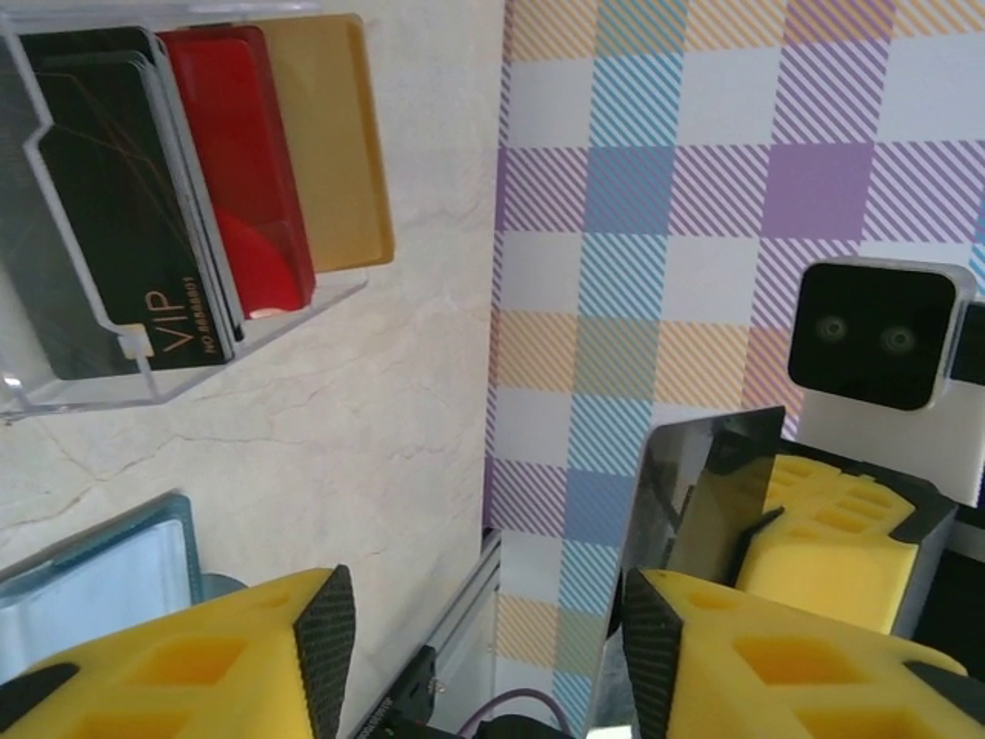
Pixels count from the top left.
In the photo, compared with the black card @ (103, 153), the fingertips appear lower.
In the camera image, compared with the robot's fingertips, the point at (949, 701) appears lower.
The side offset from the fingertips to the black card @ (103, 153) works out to 3.9 in left.
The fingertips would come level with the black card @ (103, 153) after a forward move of 3.9 in.
